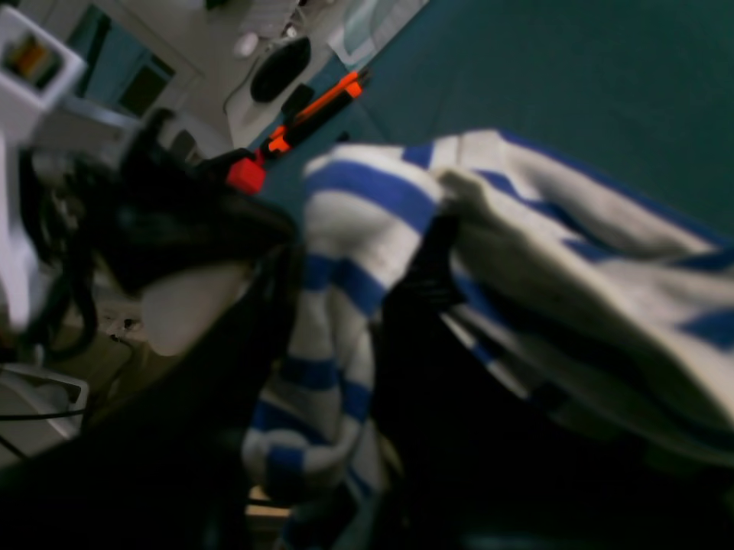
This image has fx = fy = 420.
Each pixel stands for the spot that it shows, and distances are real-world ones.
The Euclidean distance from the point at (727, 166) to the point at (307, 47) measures 35.8 centimeters.
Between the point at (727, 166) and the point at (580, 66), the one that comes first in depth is the point at (727, 166).
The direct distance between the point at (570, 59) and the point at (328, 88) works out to 20.2 centimeters.
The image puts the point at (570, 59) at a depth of 24.3 centimeters.
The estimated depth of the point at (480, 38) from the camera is 29.2 centimeters.
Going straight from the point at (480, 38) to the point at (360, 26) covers 12.5 centimeters.
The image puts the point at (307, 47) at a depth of 41.1 centimeters.
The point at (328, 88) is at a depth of 37.2 centimeters.
